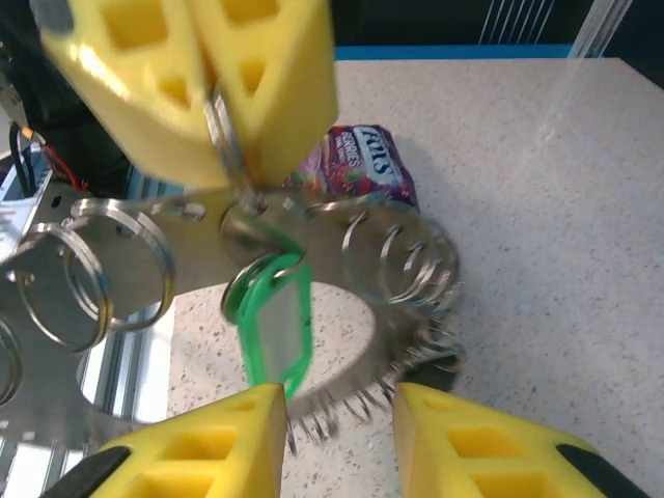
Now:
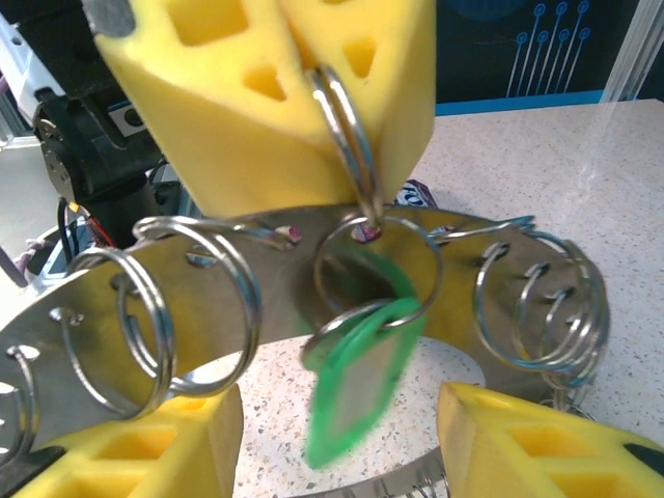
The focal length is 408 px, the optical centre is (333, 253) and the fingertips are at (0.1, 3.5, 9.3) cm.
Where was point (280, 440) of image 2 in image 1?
[236, 362]
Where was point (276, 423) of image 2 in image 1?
[233, 349]
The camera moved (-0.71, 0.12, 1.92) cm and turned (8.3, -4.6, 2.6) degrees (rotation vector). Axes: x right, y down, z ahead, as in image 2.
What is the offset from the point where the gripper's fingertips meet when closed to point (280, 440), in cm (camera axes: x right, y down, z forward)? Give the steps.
Same point in image 1: (236, 362)
Lens distortion: small, but the shift is too small to rely on once the turn is undone
Depth by eye ≈ 25.9 cm
Right of the camera = (x − centre x) × depth / focal length = (280 − 333) × 25.9 / 408 = -3.4 cm
Down from the camera = (y − centre y) × depth / focal length = (440 − 253) × 25.9 / 408 = 11.9 cm
Offset = (right, down, depth) − fingertips = (-3.4, 11.9, 25.9) − (0.1, 3.5, 9.3) = (-3.5, 8.4, 16.6) cm
Between the fingers? no
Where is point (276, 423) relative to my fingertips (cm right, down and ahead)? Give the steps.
Same point in image 1: (233, 349)
Lens distortion: small
Corrected for the turn = (233, 349) rotated by (-8.3, 4.6, -2.6) degrees = (269, 416)
Disparity in x = 269 − 276 = -7 px, too small to triangulate
Depth by eye ≈ 26.8 cm
Right of the camera = (x − centre x) × depth / focal length = (276 − 333) × 26.8 / 408 = -3.7 cm
Down from the camera = (y − centre y) × depth / focal length = (423 − 253) × 26.8 / 408 = 11.2 cm
Offset = (right, down, depth) − fingertips = (-3.7, 11.2, 26.8) − (0.1, 3.5, 9.3) = (-3.8, 7.7, 17.5) cm
Between the fingers? no
